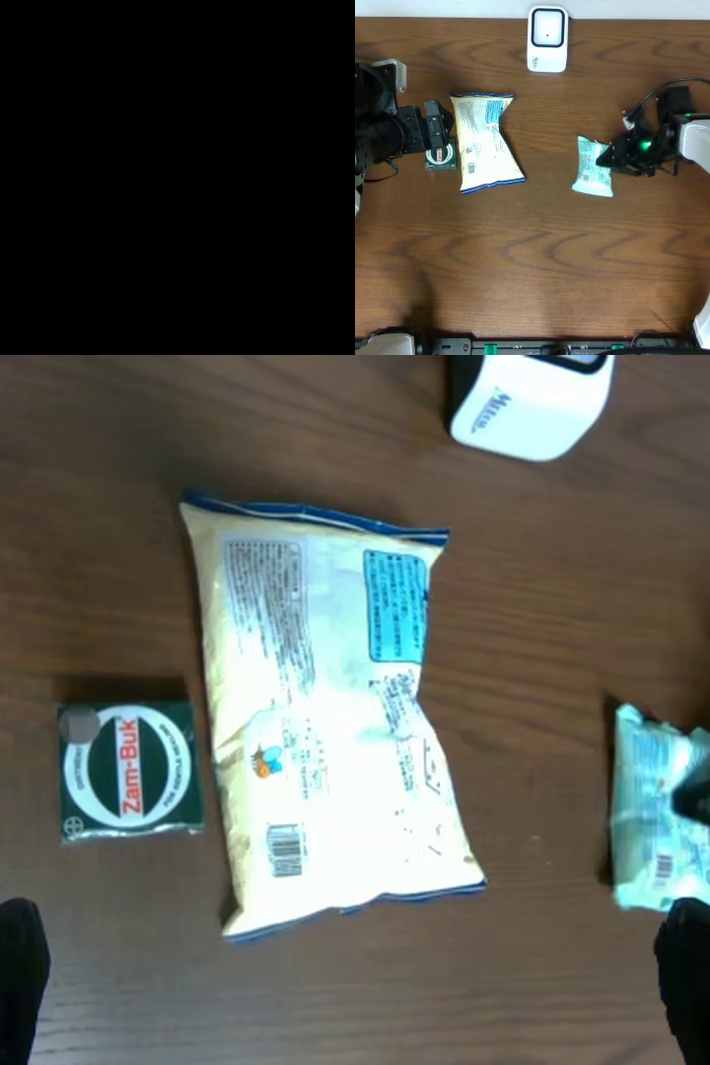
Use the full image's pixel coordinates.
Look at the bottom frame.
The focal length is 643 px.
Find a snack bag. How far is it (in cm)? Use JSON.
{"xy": [332, 750], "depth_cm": 30.7}
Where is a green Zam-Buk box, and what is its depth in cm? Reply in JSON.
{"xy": [127, 770], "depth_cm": 29.3}
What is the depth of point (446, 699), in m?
0.386
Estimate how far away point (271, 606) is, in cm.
29.8
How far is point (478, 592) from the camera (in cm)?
40.6
